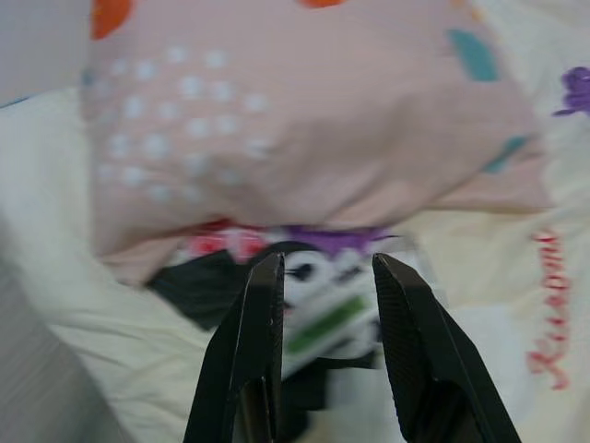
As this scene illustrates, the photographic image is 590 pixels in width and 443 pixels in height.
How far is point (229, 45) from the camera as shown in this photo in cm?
25.7

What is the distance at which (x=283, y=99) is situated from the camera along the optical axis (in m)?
0.247

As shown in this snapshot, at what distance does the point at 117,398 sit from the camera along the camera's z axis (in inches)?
11.71

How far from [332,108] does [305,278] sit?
5.50 inches

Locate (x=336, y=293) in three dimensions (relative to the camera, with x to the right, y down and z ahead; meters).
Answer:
(0.034, 0.064, 0.308)

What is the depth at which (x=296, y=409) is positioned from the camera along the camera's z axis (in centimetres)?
27.8

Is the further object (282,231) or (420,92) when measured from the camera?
(282,231)

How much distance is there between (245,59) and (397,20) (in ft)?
0.372

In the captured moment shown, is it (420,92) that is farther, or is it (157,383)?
(157,383)

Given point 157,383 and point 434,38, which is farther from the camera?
point 157,383

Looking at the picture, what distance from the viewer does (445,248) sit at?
31.3 cm

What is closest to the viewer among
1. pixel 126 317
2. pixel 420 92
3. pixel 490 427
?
pixel 490 427

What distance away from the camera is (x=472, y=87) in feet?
0.895

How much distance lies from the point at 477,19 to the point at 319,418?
326 mm

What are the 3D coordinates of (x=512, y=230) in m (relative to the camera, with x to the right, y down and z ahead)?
(0.195, 0.013, 0.334)

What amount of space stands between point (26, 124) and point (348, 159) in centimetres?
27.7

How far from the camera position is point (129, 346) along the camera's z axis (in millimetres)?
306

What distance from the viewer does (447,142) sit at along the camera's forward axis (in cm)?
27.8

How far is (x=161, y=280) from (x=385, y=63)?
0.764 ft

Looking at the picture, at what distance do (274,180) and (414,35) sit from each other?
145 mm

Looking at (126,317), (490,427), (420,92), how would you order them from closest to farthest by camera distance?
(490,427), (420,92), (126,317)

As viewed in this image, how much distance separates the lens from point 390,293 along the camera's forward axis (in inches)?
3.90

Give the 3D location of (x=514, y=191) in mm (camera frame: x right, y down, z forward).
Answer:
(188, -20, 319)
